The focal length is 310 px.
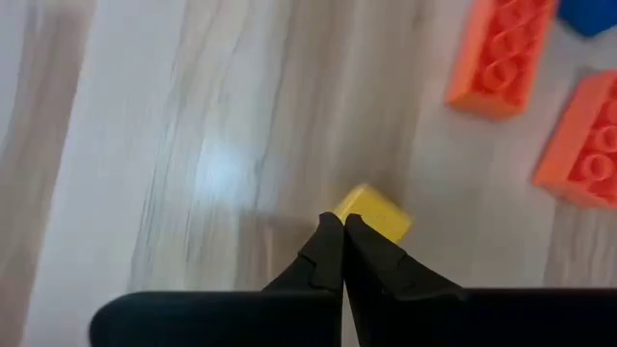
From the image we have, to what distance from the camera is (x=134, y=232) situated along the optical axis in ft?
0.513

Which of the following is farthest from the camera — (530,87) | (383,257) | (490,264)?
(490,264)

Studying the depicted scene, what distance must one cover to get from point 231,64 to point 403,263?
13.7 cm

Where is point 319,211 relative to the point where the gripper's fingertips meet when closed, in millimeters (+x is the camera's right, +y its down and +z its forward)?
(-6, -1, 55)

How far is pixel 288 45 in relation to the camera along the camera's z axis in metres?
0.166

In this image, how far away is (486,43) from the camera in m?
0.154

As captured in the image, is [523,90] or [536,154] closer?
[523,90]

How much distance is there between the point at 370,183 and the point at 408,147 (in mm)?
29

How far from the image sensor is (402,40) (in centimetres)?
17.1

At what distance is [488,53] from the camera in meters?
0.154

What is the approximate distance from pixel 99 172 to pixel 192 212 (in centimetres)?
5.0

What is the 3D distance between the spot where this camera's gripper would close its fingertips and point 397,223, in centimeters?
4.8

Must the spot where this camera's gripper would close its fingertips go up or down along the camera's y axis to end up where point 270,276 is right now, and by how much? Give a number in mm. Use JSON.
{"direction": "down", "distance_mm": 33}

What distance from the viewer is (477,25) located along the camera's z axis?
0.156m

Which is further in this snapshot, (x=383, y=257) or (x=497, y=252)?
(x=497, y=252)

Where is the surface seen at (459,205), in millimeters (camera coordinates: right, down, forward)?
(81, 16, 171)

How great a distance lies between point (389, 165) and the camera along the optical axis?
168 millimetres

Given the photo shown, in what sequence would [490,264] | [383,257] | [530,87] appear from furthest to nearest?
[490,264] → [530,87] → [383,257]

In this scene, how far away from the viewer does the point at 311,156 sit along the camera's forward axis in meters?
0.165

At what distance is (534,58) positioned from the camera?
15.3 centimetres

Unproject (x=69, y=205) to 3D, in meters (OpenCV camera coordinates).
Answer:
(-0.120, 0.015, 0.154)

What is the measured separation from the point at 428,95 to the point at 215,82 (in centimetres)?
11.5

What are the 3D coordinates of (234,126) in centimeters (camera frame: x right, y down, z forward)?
(-4.0, -2.6, 16.2)

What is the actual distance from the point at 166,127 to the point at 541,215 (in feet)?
0.688

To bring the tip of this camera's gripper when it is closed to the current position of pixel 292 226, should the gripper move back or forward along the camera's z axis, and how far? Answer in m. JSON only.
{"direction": "forward", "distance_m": 0.053}

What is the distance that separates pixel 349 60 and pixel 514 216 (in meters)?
0.126

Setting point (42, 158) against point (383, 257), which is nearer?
point (383, 257)
